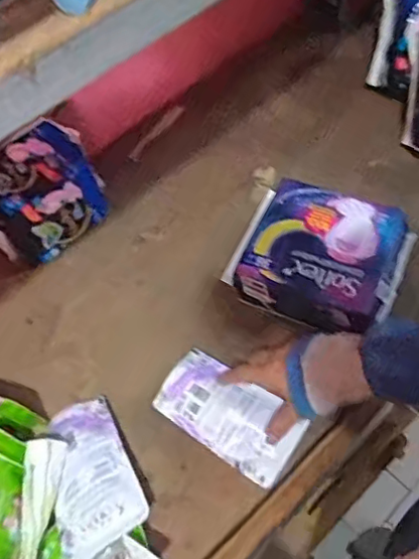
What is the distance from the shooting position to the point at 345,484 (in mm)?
868

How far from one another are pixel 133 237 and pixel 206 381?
0.228m

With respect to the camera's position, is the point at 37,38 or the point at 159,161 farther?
the point at 159,161

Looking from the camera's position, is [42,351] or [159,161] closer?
[42,351]

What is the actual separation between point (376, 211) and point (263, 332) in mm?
190

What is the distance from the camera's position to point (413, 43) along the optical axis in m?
0.689

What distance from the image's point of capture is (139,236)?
2.553ft

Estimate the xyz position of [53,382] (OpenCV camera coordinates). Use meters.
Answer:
(-0.174, 0.116, 0.718)

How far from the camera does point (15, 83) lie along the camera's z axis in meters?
0.329

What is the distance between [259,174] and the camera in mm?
809

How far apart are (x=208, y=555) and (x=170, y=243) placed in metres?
0.362

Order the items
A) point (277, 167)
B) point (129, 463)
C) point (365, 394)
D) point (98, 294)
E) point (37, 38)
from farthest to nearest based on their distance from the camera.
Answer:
point (277, 167), point (98, 294), point (129, 463), point (365, 394), point (37, 38)

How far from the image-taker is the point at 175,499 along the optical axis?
63.5 cm

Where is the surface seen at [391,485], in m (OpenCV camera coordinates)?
(0.409, 0.462, 1.308)

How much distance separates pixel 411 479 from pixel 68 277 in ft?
3.087

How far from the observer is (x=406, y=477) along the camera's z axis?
4.270 feet

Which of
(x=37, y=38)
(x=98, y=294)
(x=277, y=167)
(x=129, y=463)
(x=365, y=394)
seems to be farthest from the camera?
(x=277, y=167)

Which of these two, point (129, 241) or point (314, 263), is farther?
point (129, 241)

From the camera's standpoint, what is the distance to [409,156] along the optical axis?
2.543 feet

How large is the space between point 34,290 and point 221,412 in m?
0.282

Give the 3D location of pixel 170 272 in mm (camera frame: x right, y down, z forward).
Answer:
(-45, -10, 742)

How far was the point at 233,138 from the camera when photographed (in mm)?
809

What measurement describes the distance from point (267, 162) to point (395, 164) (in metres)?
0.177
